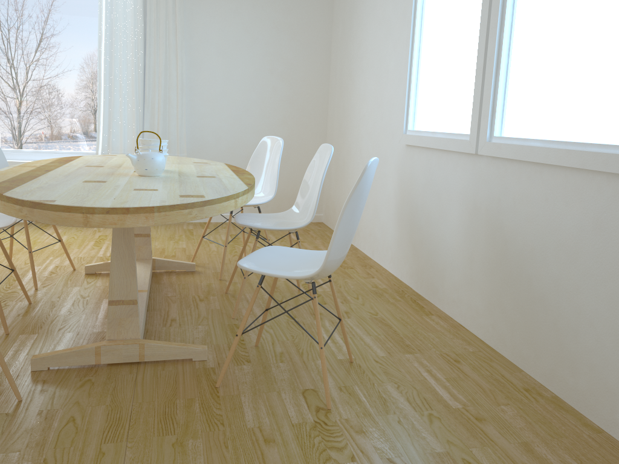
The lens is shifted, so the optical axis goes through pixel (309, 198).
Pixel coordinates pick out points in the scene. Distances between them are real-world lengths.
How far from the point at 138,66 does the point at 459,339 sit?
141 inches

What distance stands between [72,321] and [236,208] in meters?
1.13

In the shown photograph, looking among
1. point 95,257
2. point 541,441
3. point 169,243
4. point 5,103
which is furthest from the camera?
point 5,103

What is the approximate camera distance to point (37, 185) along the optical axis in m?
2.04

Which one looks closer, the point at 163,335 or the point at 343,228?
the point at 343,228

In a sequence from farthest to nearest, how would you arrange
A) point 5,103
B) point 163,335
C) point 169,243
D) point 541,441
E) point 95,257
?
point 5,103 → point 169,243 → point 95,257 → point 163,335 → point 541,441

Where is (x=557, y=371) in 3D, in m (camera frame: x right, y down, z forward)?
(0.98, 0.68, 2.10)

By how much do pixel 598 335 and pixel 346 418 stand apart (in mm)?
945

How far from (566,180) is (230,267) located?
2.26 meters

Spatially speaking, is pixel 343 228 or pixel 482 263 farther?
pixel 482 263

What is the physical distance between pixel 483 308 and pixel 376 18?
241cm

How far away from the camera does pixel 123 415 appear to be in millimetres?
1822

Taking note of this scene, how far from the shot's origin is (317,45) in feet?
16.9

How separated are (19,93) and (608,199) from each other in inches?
183

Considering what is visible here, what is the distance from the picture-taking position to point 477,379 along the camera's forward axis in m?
2.21

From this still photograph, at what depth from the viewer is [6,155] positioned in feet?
15.4

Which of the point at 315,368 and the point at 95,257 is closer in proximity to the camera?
the point at 315,368

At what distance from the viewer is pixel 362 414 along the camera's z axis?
190 centimetres

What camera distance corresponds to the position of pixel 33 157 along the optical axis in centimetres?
476

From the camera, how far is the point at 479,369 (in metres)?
2.30

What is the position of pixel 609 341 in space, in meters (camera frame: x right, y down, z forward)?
(1.04, 0.50, 1.86)

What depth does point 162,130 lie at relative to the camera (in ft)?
15.8

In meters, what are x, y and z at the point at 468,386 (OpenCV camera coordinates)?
(0.64, 0.75, 2.14)
